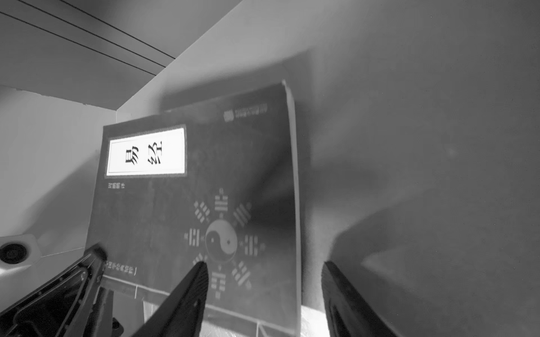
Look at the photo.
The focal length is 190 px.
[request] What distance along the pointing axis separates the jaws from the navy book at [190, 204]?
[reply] Around 40mm to go.
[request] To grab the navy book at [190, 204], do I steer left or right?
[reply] Left, I think.
